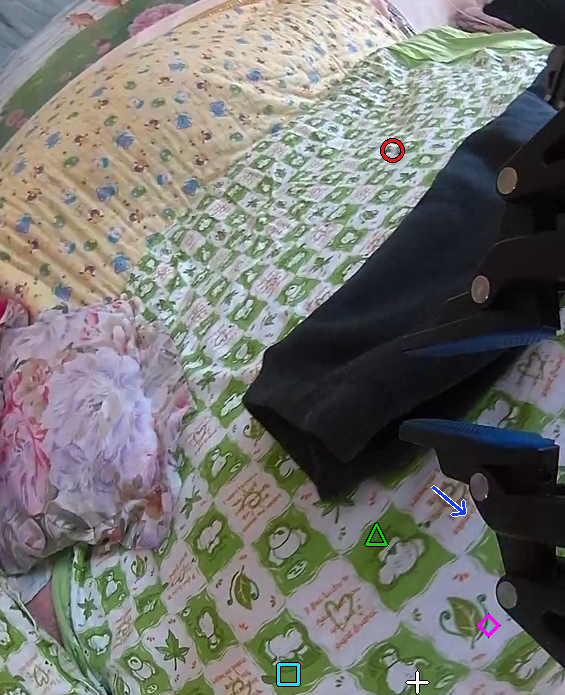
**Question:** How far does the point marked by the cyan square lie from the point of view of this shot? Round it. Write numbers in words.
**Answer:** Fourteen centimetres

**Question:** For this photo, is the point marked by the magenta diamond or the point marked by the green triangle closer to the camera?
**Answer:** The point marked by the magenta diamond

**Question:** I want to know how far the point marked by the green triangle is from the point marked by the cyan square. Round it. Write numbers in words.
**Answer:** Ten centimetres

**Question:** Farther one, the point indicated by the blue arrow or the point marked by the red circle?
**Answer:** The point marked by the red circle

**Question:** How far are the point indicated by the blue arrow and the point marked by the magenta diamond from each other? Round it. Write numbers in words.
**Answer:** Six centimetres

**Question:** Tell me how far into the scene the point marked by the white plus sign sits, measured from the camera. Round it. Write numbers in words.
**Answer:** Eleven centimetres

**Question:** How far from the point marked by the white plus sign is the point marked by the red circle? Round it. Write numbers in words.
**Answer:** Sixty-two centimetres

